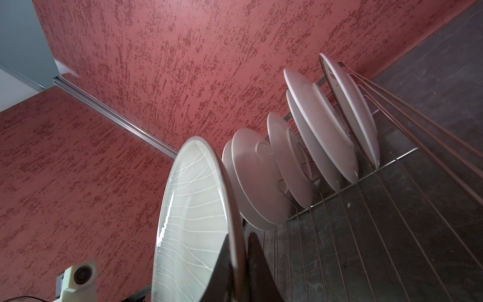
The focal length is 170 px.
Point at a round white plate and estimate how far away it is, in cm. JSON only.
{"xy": [348, 95], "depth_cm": 18.4}
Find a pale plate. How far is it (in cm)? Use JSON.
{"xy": [314, 106], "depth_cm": 21.6}
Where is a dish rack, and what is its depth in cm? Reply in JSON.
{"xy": [385, 240], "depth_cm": 21.8}
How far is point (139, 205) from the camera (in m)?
0.744
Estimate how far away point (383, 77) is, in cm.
37.1
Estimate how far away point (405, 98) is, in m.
0.299
